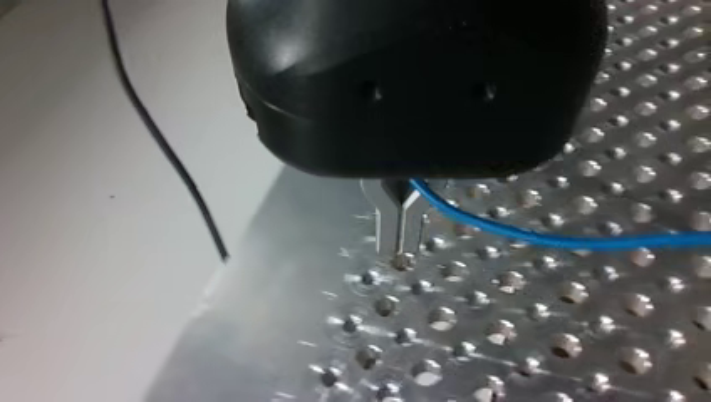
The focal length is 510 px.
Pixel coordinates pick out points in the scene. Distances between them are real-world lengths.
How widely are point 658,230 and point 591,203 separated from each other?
2.4 cm

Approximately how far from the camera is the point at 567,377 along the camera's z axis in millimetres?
157

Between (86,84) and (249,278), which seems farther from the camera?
(86,84)

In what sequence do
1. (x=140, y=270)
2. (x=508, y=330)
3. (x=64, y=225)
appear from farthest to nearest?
(x=64, y=225), (x=140, y=270), (x=508, y=330)

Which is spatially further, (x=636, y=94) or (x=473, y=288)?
(x=636, y=94)

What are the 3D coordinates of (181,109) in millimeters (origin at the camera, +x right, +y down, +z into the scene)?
(-103, -62, 294)

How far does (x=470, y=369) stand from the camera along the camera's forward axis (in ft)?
0.539

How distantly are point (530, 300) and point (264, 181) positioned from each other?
0.134m

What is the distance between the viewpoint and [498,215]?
20.2 centimetres

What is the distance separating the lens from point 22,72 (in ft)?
1.198

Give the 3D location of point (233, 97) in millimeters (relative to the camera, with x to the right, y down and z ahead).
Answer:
(-73, -68, 292)

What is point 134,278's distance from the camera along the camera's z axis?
0.733 feet

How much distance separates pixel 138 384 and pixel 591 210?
18.2cm

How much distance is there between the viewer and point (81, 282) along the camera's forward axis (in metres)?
0.228

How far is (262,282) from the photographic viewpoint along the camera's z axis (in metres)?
0.201

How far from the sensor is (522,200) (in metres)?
0.203

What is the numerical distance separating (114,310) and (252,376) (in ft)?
0.254
